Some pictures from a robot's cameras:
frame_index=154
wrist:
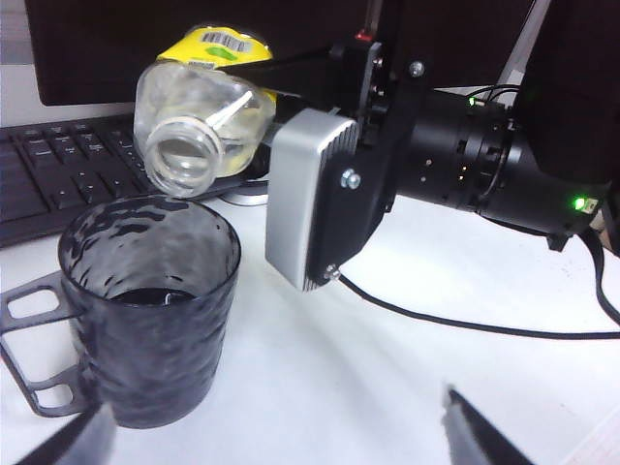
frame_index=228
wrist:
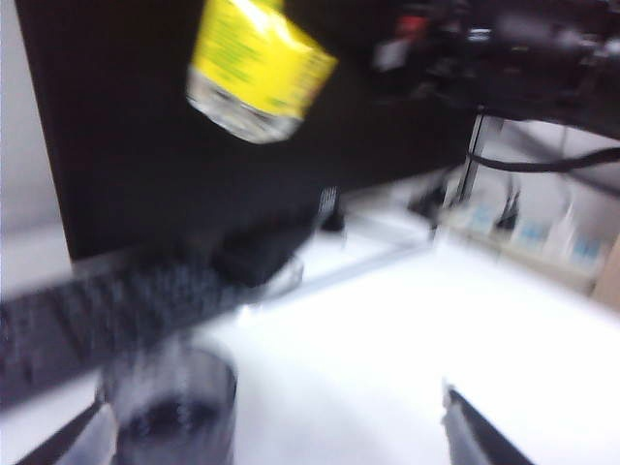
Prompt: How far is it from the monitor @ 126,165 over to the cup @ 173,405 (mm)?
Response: 188 mm

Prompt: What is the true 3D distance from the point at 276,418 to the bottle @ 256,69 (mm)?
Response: 259 mm

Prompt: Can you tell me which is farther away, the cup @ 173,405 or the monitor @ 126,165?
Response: the monitor

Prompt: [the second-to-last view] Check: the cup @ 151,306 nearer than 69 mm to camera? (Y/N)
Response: N

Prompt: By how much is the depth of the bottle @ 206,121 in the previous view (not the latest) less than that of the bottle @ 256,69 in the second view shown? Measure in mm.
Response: 47 mm

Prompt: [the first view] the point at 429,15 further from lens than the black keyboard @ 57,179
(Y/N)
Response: Y

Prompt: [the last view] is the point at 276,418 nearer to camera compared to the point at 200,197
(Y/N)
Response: Y

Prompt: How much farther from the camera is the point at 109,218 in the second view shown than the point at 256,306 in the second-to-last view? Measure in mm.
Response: 56 mm

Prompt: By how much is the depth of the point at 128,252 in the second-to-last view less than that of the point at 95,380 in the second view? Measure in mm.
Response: 132 mm

